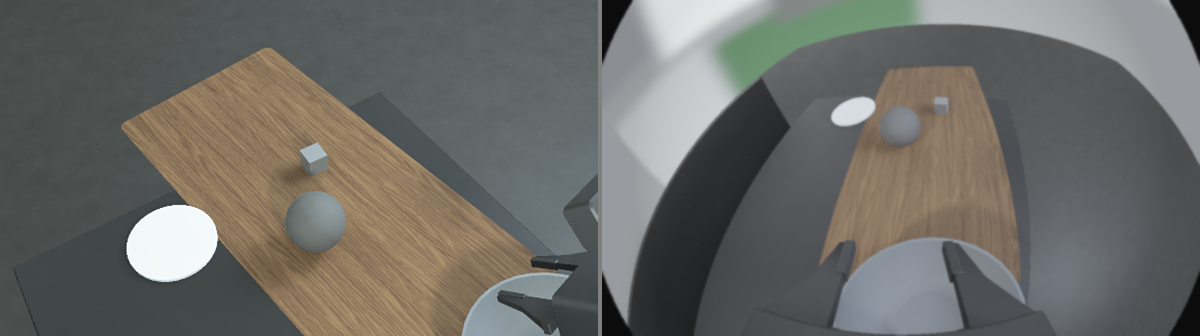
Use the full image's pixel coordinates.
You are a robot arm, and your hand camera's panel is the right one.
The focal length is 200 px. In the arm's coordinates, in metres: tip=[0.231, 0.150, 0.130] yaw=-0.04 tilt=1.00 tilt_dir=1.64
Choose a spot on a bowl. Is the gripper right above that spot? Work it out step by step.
Bowl: pixel (911, 289)
Where the gripper would land, going straight down: (917, 274)
Offset right in the picture ≈ -0.006 m
Offset up in the picture ≈ -0.016 m
Picture right, in the arm's axes = (cos(yaw), sin(yaw)) = (cos(-0.04), sin(-0.04)) = (0.999, -0.040)
Picture up, in the arm's axes = (-sin(yaw), cos(yaw)) = (0.040, 0.999)
Move = offset right × picture right + offset up × picture up = -0.006 × (0.999, -0.040) + (-0.016) × (0.040, 0.999) = (-0.007, -0.016) m
Target = tip + move = (0.231, 0.150) + (-0.007, -0.016) = (0.224, 0.134) m
Length of the move = √((-0.007)² + (-0.016)²) = 0.017 m
Lined up (within 0.02 m)? 0.017 < 0.02, so yes
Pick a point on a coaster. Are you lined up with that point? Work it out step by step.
Coaster: pixel (853, 111)
Where the gripper would land, going straight down: (917, 274)
Offset right in the picture ≈ -0.128 m
Offset up in the picture ≈ 0.330 m
Picture right, in the arm's axes = (cos(yaw), sin(yaw)) = (cos(-0.04), sin(-0.04)) = (0.999, -0.040)
Picture up, in the arm's axes = (-sin(yaw), cos(yaw)) = (0.040, 0.999)
Move = offset right × picture right + offset up × picture up = -0.128 × (0.999, -0.040) + 0.330 × (0.040, 0.999) = (-0.115, 0.335) m
Target = tip + move = (0.231, 0.150) + (-0.115, 0.335) = (0.116, 0.485) m
Length of the move = √((-0.115)² + 0.335²) = 0.354 m
Lined up (within 0.02 m)? 0.354 ≥ 0.02, so no
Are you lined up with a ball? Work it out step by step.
Ball: pixel (899, 126)
Where the gripper would land, going straight down: (917, 274)
Offset right in the picture ≈ -0.015 m
Offset up in the picture ≈ 0.194 m
Picture right, in the arm's axes = (cos(yaw), sin(yaw)) = (cos(-0.04), sin(-0.04)) = (0.999, -0.040)
Picture up, in the arm's axes = (-sin(yaw), cos(yaw)) = (0.040, 0.999)
Move = offset right × picture right + offset up × picture up = -0.015 × (0.999, -0.040) + 0.194 × (0.040, 0.999) = (-0.007, 0.194) m
Target = tip + move = (0.231, 0.150) + (-0.007, 0.194) = (0.224, 0.344) m
Length of the move = √((-0.007)² + 0.194²) = 0.194 m
Lined up (within 0.02 m)? 0.194 ≥ 0.02, so no
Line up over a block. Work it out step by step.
Block: pixel (940, 106)
Where the gripper would land, going straight down: (917, 274)
Offset right in the picture ≈ 0.058 m
Offset up in the picture ≈ 0.285 m
Picture right, in the arm's axes = (cos(yaw), sin(yaw)) = (cos(-0.04), sin(-0.04)) = (0.999, -0.040)
Picture up, in the arm's axes = (-sin(yaw), cos(yaw)) = (0.040, 0.999)
Move = offset right × picture right + offset up × picture up = 0.058 × (0.999, -0.040) + 0.285 × (0.040, 0.999) = (0.069, 0.282) m
Target = tip + move = (0.231, 0.150) + (0.069, 0.282) = (0.300, 0.432) m
Length of the move = √(0.069² + 0.282²) = 0.290 m
Lined up before the move (within 0.02 m)? 0.290 ≥ 0.02, so no
